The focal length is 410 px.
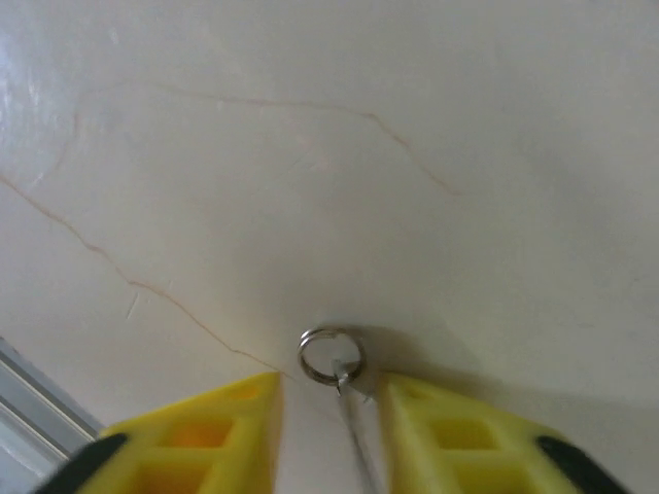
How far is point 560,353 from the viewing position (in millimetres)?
75

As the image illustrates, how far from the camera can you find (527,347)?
0.251 ft

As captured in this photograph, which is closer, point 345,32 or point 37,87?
point 345,32

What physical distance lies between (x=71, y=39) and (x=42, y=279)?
70 millimetres

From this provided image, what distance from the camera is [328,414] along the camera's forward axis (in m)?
0.10

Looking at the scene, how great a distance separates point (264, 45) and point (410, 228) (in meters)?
0.04

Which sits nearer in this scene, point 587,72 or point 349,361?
point 587,72

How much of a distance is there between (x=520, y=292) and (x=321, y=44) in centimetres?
5.4

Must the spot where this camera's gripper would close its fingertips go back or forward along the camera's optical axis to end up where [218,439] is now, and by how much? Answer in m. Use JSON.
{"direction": "back", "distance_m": 0.020}

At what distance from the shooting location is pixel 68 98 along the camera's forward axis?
0.273ft

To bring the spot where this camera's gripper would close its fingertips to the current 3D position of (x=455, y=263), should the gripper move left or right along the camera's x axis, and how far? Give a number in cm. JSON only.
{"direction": "right", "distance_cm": 2.2}

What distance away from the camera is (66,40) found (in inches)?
3.04

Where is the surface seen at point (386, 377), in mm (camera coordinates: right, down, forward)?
(13, 28, 87)

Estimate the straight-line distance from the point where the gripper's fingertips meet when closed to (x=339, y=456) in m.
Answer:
0.03

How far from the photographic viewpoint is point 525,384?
0.08 meters

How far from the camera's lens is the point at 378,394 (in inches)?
3.66

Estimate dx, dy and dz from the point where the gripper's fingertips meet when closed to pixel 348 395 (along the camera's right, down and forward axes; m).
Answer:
(0.004, 0.002, 0.003)

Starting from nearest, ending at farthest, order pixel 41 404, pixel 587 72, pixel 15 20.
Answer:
pixel 587 72 → pixel 15 20 → pixel 41 404

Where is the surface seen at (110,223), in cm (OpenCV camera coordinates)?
(-5.2, -0.6, 9.6)

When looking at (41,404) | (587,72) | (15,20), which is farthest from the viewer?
(41,404)

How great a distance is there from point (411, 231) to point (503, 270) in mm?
17

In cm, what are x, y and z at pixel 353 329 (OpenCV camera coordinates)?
(0.6, 1.8, 8.8)

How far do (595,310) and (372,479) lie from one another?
7.4cm

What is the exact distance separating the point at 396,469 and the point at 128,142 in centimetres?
8.4

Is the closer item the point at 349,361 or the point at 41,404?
the point at 349,361

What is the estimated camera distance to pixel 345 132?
0.07 metres

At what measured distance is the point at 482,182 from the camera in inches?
2.57
